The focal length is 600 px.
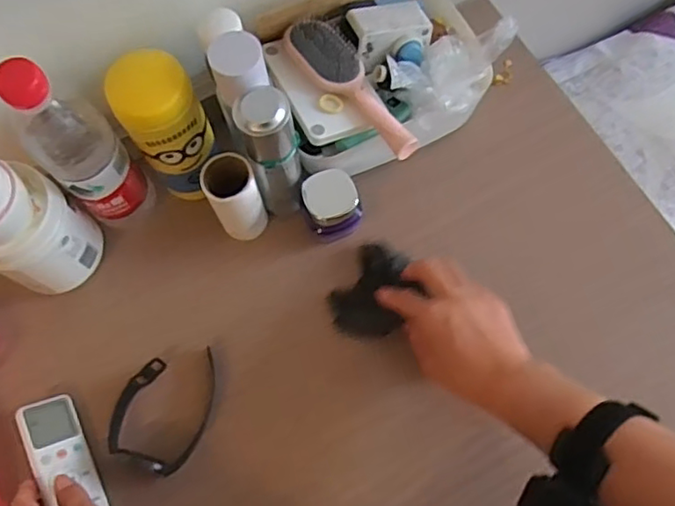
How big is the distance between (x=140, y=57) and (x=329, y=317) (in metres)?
0.275

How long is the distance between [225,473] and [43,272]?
240mm

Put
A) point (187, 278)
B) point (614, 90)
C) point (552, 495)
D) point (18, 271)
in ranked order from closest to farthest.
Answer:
point (552, 495), point (18, 271), point (187, 278), point (614, 90)

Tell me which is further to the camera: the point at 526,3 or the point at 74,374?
the point at 526,3

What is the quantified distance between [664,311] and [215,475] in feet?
1.480

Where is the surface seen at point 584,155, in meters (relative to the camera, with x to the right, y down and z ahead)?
(0.255, -0.101, 0.618)

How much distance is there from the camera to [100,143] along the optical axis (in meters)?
0.491

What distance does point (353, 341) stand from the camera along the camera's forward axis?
55.4cm

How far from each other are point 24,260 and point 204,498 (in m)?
0.254

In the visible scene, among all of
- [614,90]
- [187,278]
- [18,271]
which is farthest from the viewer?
[614,90]

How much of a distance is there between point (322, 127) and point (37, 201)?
9.73 inches

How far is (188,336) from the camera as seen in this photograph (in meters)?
0.561

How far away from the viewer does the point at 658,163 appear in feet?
2.521

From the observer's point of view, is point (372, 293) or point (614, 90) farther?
point (614, 90)

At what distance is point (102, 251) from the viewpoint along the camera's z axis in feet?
1.930

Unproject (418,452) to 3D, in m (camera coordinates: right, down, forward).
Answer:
(0.072, 0.176, 0.529)

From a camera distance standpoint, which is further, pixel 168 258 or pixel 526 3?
pixel 526 3

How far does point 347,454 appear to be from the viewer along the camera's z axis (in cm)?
52.7

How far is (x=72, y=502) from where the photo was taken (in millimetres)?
435

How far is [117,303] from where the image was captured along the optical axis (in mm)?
580

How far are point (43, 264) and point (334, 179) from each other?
0.268 meters

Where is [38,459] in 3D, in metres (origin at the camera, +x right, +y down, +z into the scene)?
(-0.249, 0.171, 0.498)

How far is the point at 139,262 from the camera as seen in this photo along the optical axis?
0.594 metres
